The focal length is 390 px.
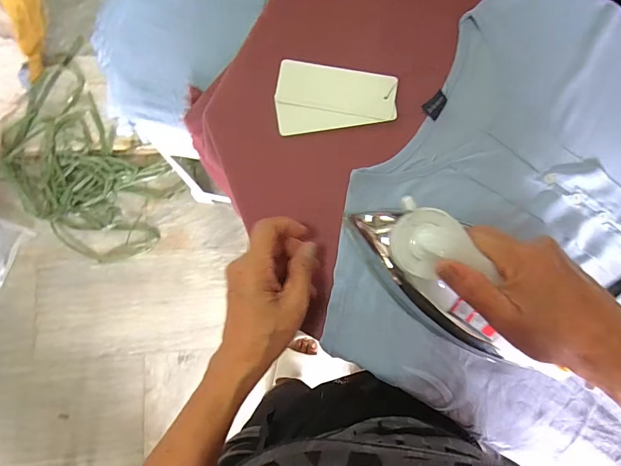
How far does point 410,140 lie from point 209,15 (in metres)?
0.444

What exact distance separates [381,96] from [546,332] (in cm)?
26.7

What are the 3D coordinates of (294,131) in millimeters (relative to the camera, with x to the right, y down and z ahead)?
(-15, -104, 399)

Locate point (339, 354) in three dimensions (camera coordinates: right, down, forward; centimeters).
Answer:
(3.0, 12.1, 38.2)

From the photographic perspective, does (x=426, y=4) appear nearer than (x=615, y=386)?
No

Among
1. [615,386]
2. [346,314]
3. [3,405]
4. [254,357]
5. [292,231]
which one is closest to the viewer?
[615,386]

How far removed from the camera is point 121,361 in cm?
116.1

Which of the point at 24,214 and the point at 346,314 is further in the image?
the point at 24,214

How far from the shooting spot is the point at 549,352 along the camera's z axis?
0.760 feet

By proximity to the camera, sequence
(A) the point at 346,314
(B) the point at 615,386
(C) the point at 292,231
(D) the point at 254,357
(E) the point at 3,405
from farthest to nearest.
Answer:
1. (E) the point at 3,405
2. (A) the point at 346,314
3. (C) the point at 292,231
4. (D) the point at 254,357
5. (B) the point at 615,386

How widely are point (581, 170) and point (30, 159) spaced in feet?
4.490

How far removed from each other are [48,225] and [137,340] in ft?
1.400

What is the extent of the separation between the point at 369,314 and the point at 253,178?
0.179m

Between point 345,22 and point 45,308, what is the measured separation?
118.3 cm

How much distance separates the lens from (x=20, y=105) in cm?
121.8

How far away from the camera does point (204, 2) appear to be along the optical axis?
2.064 feet

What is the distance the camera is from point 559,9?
387mm

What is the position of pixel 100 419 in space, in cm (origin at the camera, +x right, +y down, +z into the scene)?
(-58.2, 52.4, 113.7)

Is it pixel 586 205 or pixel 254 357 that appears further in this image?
pixel 586 205

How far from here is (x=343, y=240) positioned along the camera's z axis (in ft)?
1.264

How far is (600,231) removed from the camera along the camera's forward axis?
14.50 inches

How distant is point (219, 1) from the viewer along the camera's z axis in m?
0.654

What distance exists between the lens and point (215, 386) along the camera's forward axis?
30.8cm
